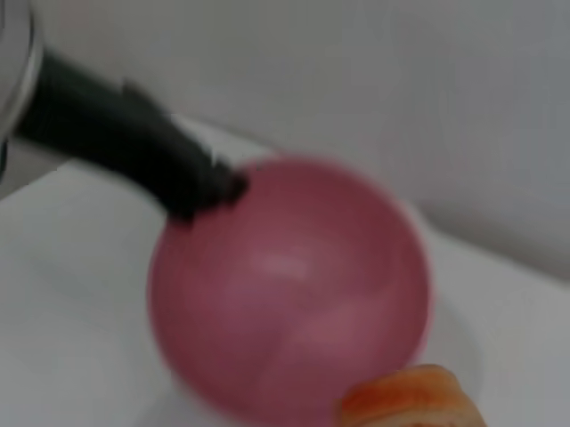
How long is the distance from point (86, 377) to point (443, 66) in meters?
0.360

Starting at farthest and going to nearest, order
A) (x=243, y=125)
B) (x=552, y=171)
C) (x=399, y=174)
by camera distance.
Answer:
(x=243, y=125) > (x=399, y=174) > (x=552, y=171)

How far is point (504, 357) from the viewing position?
394 millimetres

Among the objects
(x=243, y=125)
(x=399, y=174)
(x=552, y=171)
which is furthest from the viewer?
(x=243, y=125)

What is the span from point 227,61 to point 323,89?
12.8 cm

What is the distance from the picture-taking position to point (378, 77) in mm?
458

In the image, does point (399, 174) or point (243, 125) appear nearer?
point (399, 174)

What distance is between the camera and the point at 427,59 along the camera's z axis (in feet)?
1.367

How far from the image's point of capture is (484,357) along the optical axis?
396 millimetres

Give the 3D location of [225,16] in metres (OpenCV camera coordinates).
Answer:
(-0.065, -0.197, 0.537)

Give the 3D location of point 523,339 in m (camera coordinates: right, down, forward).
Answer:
(0.171, 0.092, 0.402)

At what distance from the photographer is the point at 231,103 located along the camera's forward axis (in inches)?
24.05

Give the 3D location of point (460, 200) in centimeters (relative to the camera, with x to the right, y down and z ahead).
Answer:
(14.8, -1.2, 47.3)

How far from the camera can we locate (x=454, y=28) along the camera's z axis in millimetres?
389

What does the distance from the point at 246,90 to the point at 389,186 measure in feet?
0.616

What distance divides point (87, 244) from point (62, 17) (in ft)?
1.271

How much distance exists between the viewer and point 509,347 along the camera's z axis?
0.399 metres

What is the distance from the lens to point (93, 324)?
0.453 m

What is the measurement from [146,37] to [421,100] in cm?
36.2

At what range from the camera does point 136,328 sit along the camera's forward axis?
44.5cm

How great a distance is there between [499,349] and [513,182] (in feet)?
0.424

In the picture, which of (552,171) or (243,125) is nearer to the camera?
(552,171)
